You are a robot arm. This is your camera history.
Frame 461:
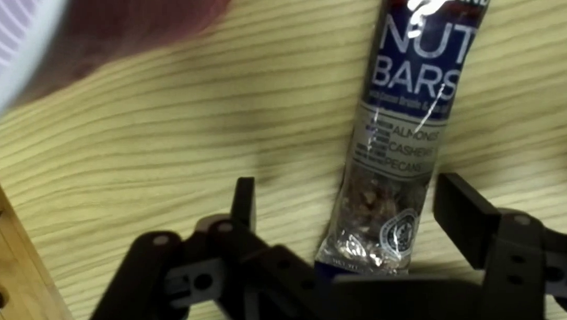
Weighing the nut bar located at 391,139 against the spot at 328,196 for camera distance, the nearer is the nut bar located at 391,139.
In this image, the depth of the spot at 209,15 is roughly 16 cm.
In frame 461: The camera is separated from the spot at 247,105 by 17 cm.
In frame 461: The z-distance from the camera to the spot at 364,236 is 16 cm.
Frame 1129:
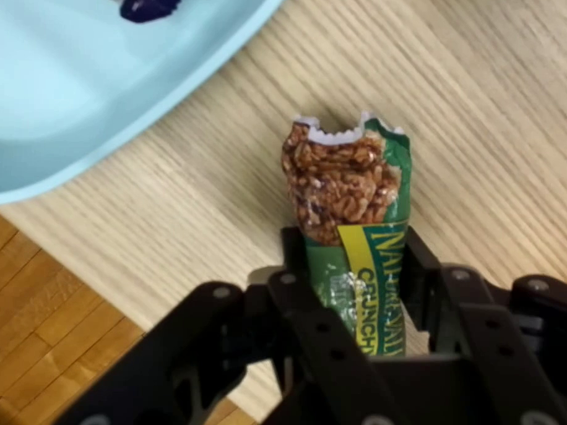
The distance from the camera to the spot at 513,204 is 17 cm.
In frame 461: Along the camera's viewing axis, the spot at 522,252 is 10 cm out.
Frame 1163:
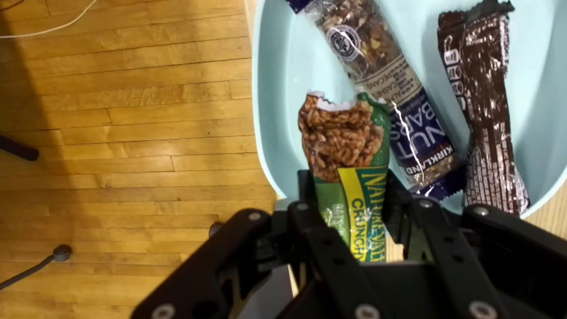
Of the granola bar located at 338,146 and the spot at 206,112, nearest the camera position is the granola bar located at 338,146.
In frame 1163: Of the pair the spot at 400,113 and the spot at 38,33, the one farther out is the spot at 38,33.
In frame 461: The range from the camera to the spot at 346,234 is 16 cm.
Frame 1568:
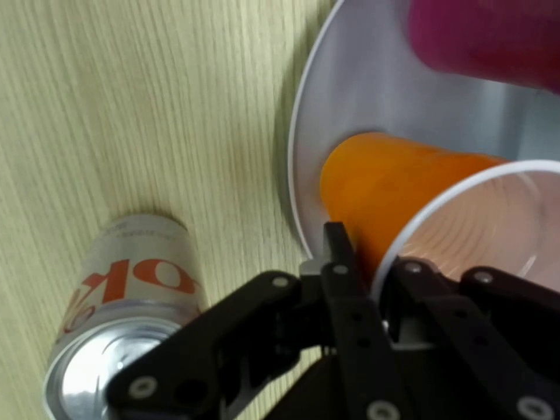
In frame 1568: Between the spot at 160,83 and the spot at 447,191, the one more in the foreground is the spot at 447,191.
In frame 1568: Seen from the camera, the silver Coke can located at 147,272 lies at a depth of 16 cm.
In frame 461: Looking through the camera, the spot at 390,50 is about 14 cm away.
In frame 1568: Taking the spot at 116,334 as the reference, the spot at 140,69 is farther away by 7 cm.
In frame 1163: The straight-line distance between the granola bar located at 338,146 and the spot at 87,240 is 159 cm.
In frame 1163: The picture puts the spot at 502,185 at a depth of 18 cm.
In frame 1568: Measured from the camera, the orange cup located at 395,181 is 15 cm away.
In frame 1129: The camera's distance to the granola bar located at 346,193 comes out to 15 cm.
